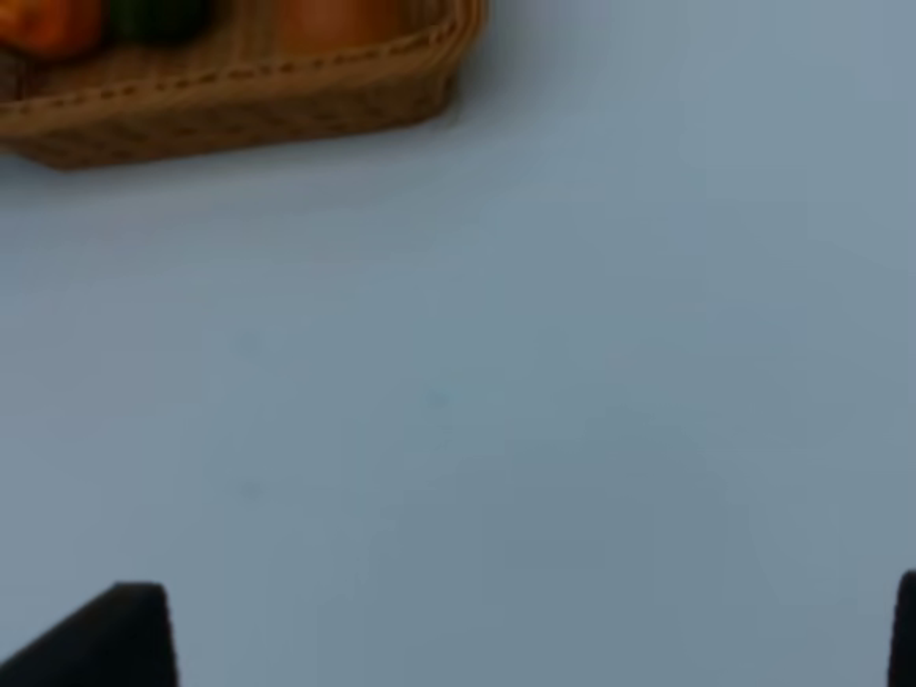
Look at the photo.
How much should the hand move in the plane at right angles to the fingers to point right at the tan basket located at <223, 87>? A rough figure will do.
0.12 metres to the left and 0.03 metres up should do it.
